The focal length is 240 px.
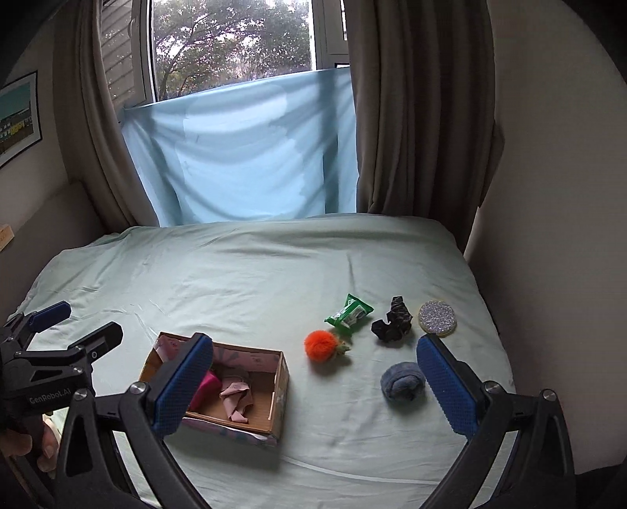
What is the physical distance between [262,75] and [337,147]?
477mm

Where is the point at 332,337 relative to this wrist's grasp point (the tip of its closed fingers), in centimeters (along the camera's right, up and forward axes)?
(3.6, -10.7, 33.4)

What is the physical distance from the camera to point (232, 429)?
300 mm

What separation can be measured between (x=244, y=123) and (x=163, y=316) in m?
0.79

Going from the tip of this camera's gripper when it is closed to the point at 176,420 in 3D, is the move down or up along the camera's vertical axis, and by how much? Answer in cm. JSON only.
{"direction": "down", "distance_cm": 2.3}

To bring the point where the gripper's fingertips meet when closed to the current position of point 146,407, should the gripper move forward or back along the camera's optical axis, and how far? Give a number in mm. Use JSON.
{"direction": "back", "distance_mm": 72}

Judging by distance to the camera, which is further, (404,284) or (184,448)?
(404,284)

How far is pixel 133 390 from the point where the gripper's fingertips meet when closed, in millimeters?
97

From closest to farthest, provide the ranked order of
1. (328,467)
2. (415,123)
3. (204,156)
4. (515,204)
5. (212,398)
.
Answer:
(328,467) → (212,398) → (515,204) → (415,123) → (204,156)

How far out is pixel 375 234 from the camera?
743 mm

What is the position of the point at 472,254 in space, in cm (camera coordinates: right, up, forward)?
(66.1, 4.5, 84.8)

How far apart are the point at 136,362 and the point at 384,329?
628mm

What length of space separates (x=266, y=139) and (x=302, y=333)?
30.57 inches

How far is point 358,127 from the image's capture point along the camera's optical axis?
70.7 centimetres

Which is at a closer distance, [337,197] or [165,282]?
[165,282]

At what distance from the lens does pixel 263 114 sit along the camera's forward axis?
816 mm

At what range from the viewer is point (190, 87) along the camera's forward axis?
810mm

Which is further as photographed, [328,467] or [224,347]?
[224,347]

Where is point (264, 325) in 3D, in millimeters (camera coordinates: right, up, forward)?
(-116, -143, 550)

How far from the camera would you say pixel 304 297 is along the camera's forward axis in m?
0.61

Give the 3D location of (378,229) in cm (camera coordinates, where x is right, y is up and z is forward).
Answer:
(20.7, 11.6, 74.8)

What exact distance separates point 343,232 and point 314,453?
61.7 centimetres

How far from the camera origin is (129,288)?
0.68 m

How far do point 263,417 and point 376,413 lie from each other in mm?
210

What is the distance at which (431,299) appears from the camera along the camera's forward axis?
558 mm

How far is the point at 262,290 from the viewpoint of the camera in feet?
2.10

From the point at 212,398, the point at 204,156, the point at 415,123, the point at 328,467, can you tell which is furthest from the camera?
the point at 204,156
